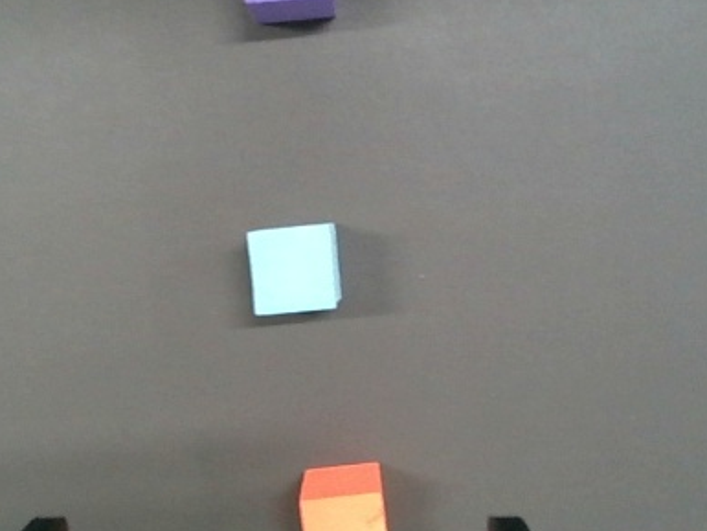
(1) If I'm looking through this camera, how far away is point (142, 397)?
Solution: Along the camera's viewing axis, point (142, 397) is 57.3 centimetres out.
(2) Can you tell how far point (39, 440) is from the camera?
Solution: Point (39, 440) has a depth from the camera of 57.6 centimetres.
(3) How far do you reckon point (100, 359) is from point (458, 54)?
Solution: A straight line from point (100, 359) to point (458, 54) would be 37.2 centimetres long.
